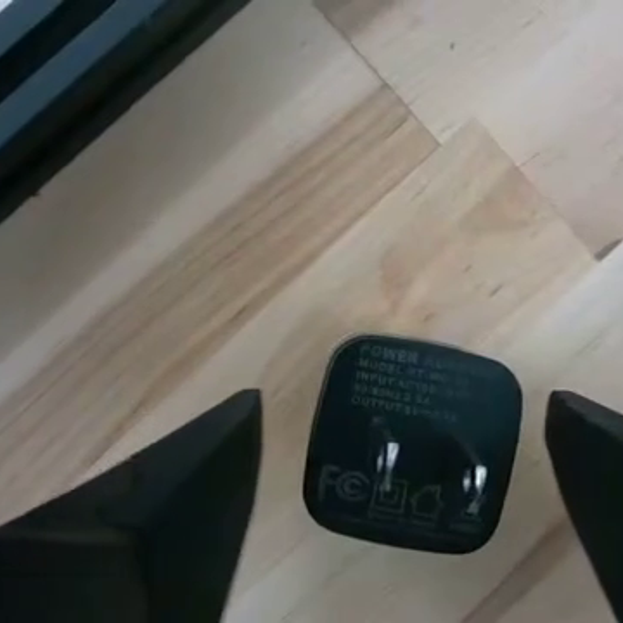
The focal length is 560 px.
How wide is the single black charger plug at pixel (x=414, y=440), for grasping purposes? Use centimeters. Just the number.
3

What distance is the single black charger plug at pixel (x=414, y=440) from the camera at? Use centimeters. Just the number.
8

